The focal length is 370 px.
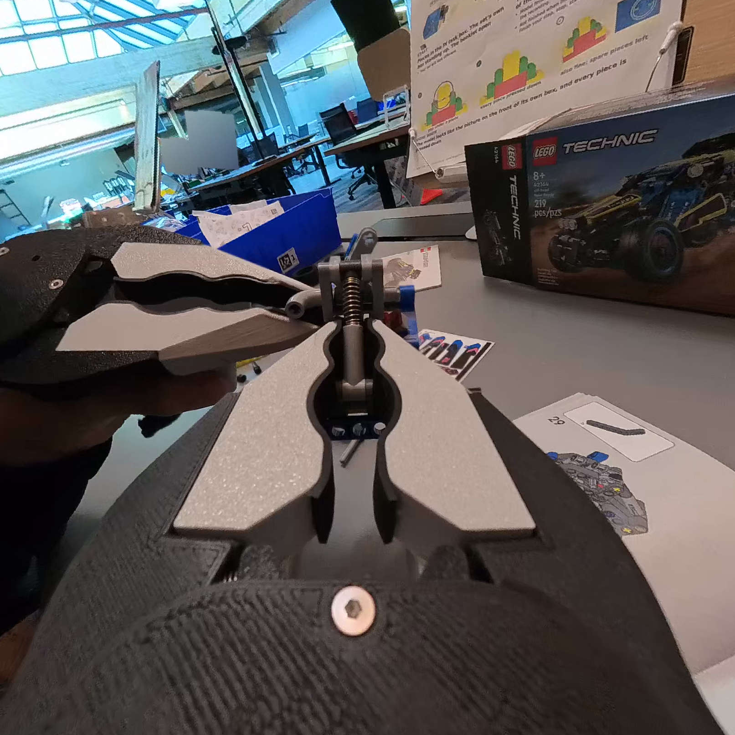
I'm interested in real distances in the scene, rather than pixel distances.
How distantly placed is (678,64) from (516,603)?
445 mm

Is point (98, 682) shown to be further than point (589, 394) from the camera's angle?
No

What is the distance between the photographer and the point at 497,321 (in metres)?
0.352

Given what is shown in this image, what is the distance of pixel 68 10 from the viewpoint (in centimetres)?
438.0

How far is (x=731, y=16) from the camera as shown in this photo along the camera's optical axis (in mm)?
279

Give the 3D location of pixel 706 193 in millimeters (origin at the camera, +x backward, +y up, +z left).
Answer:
(-238, 112, -215)

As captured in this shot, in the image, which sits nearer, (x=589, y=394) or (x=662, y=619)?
(x=662, y=619)

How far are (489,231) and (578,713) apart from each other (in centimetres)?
39.7

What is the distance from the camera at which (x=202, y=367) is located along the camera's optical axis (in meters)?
0.148

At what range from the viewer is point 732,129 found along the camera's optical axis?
215mm

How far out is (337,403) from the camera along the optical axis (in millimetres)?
128

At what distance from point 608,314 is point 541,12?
317 mm

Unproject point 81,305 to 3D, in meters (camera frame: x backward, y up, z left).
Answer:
(-0.160, 0.029, 0.130)

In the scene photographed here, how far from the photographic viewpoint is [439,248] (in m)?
0.544

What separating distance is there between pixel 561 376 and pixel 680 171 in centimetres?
15.1

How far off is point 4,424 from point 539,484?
259mm

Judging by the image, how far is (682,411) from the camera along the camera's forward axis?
225mm

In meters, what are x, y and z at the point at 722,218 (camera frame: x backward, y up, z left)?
(-0.240, 0.096, -0.226)

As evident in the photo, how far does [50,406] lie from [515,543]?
221 millimetres

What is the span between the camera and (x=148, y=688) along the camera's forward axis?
4.3cm
